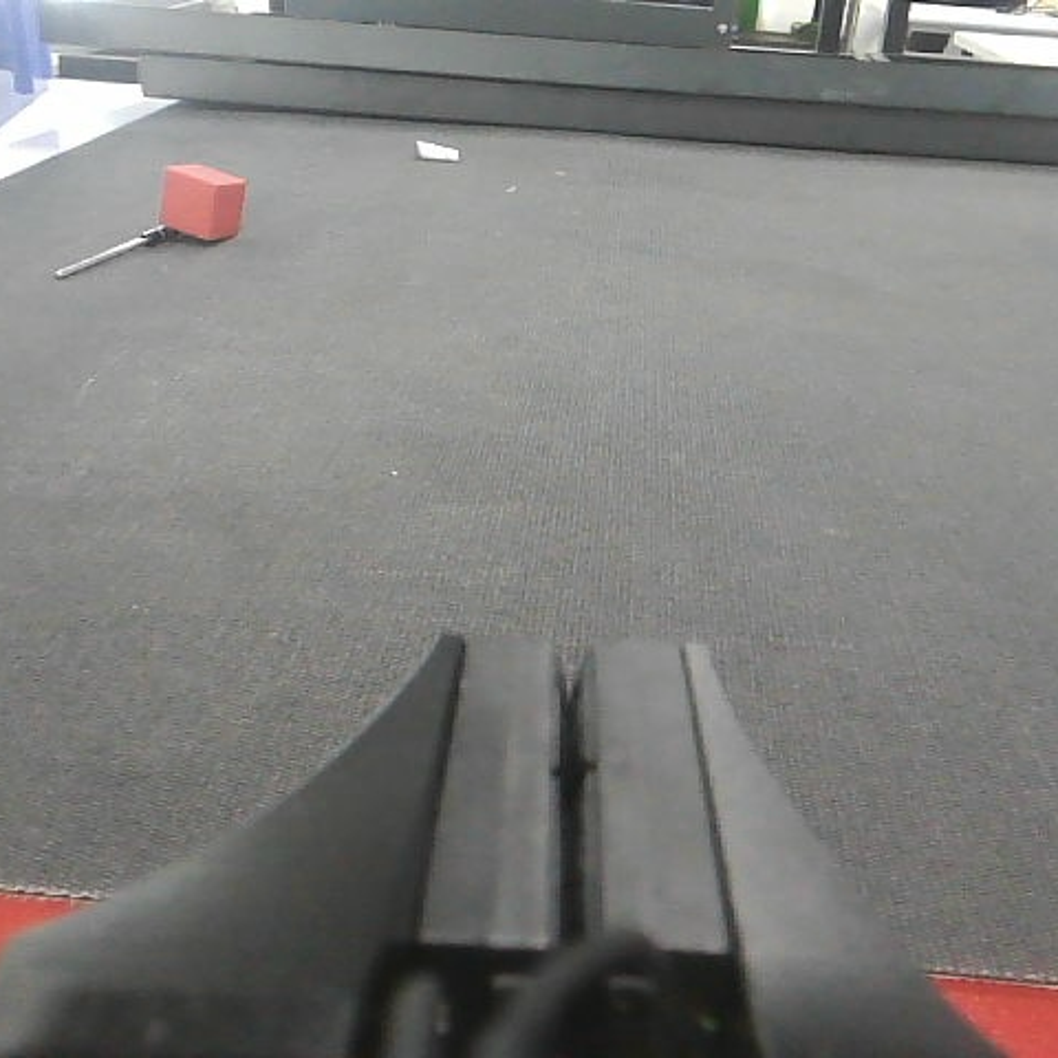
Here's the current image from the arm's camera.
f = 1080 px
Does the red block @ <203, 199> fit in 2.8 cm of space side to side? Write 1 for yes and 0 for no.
0

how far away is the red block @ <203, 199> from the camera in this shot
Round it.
The camera is 66 cm from the red block @ <203, 199>.

